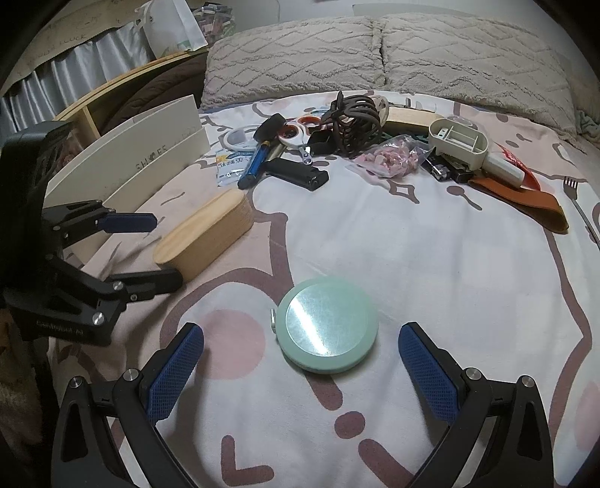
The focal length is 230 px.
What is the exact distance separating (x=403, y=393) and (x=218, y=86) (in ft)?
3.00

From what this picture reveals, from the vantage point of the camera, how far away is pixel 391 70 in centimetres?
45.7

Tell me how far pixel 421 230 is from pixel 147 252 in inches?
9.10

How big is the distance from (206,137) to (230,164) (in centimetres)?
17.4

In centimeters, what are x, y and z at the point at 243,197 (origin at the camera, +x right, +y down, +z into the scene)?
(-4.2, -4.4, 15.9)

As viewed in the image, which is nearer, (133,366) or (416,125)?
(133,366)

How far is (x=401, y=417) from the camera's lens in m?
0.07

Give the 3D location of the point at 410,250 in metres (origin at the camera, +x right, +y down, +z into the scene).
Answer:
(0.066, -0.005, 0.130)

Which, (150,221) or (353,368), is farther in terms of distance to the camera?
(150,221)

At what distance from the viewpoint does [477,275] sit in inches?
4.20

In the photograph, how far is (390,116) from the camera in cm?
20.8

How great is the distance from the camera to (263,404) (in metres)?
0.09

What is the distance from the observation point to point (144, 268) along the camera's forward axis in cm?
16.9

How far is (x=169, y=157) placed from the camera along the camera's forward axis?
301 millimetres

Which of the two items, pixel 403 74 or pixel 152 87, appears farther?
pixel 152 87

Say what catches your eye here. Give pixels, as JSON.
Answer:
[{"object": "round green mirror", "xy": [328, 329]}]

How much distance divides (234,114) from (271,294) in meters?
0.53

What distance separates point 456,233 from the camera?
0.428 ft
